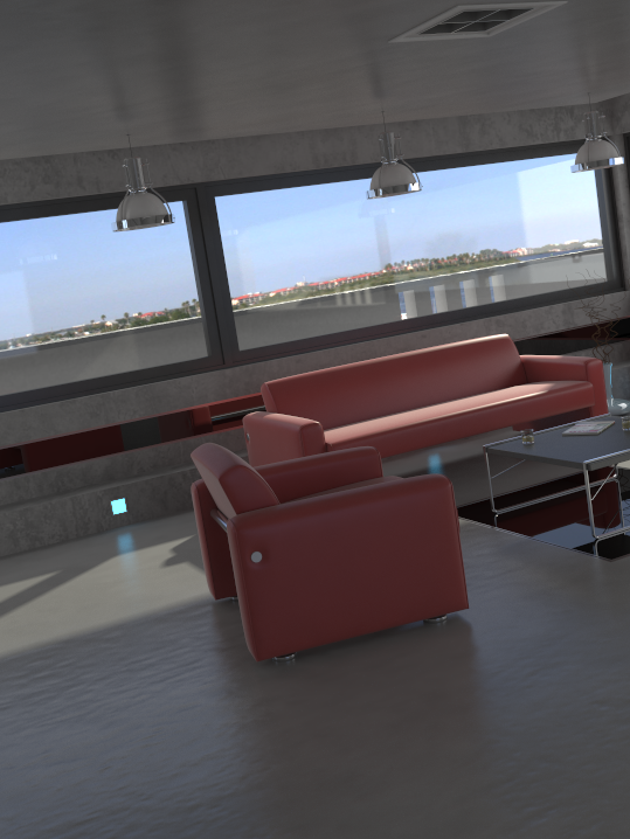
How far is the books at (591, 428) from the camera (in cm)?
649.5
